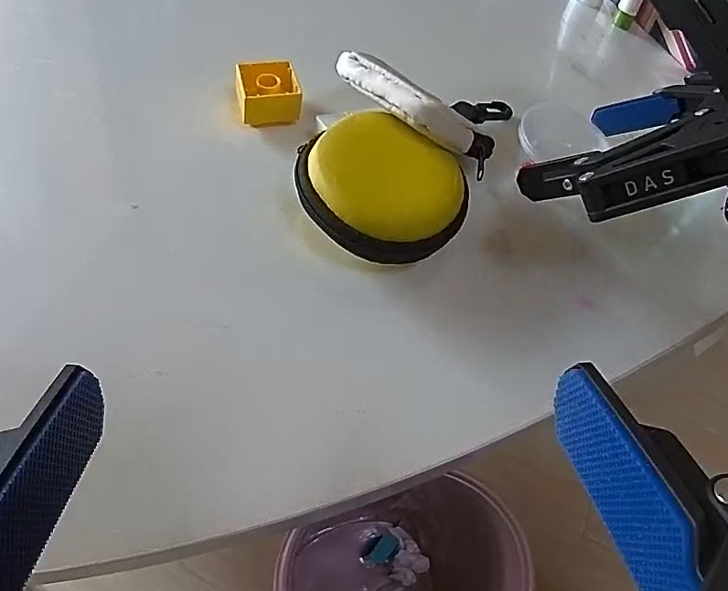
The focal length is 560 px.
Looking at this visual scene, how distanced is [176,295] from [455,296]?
0.128 m

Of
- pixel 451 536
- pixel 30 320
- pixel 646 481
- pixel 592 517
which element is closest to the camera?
pixel 646 481

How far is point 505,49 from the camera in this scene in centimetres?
38.6

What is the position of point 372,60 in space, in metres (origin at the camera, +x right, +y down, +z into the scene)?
(0.005, -0.115, 0.260)

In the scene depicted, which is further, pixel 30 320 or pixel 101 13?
pixel 101 13

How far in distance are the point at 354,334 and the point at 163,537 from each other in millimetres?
116

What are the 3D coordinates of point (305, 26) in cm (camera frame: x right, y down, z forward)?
(-3.9, -18.6, 35.8)

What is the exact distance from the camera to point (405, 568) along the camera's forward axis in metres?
0.574

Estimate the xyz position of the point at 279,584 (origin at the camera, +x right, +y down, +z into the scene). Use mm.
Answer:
(-61, 225, 391)

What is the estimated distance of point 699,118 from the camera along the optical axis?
20.1 centimetres

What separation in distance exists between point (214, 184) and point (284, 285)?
0.225ft

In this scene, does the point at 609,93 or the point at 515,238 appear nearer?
the point at 515,238

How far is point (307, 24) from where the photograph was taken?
14.15 inches

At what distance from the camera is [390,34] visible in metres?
0.370

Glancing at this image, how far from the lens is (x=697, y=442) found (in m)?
0.756

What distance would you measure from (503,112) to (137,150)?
8.64 inches

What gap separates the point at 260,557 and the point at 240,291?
46.6cm

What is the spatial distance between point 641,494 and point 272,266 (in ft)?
0.656

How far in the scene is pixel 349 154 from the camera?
0.245 meters

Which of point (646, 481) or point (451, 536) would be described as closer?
point (646, 481)

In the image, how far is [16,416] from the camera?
19.4cm

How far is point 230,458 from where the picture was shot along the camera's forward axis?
0.206 metres

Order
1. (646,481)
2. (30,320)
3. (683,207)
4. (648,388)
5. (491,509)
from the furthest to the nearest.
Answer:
(648,388) → (491,509) → (683,207) → (30,320) → (646,481)
